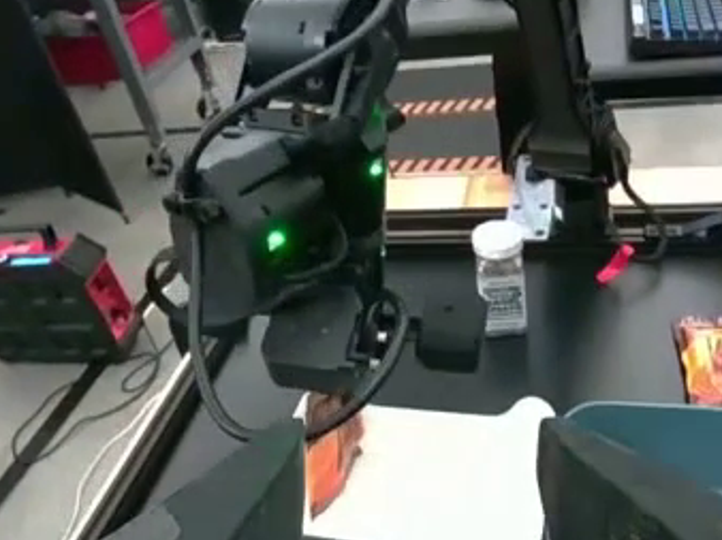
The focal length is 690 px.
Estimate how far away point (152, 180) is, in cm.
312.6
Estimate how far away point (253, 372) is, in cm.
71.8
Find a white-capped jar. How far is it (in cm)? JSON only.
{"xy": [498, 235], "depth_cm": 63.2}
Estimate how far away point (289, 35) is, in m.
0.347
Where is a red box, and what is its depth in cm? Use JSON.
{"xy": [82, 58], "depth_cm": 304.3}
